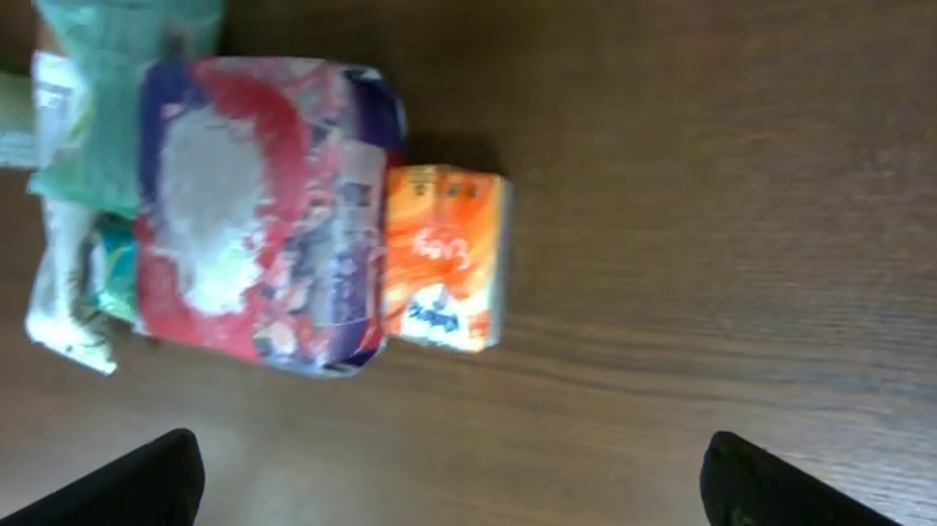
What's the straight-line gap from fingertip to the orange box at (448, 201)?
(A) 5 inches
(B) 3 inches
(A)
